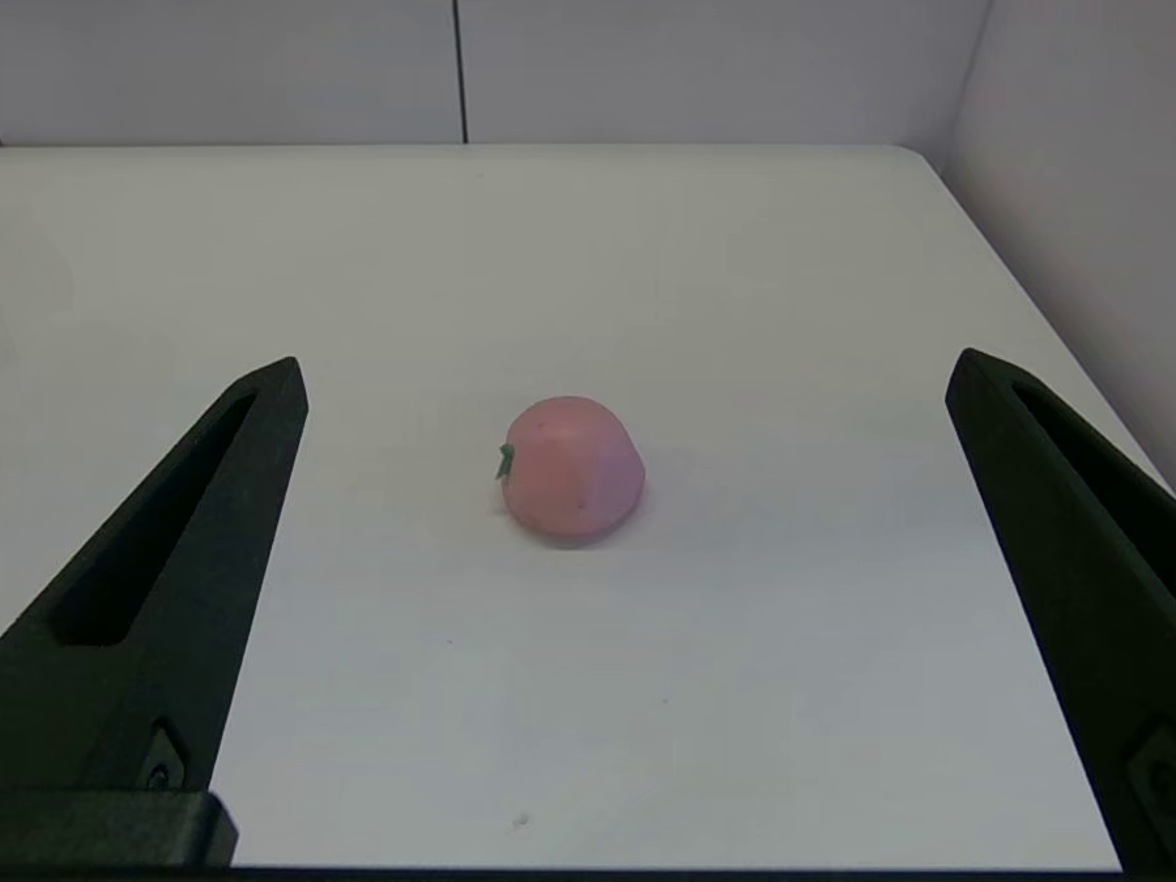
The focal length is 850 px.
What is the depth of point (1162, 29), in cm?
44.0
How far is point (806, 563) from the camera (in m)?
0.354
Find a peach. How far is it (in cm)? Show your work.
Pixel: (571, 467)
Edges: (571, 396), (571, 544)
Size in pixels = 544 − 396 = 148 px
Real size ≈ 6.3 cm
Distance = focal length × real size ÷ size in pixels = 850 × 6.3 ÷ 148 = 36.2 cm
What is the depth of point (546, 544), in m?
0.367
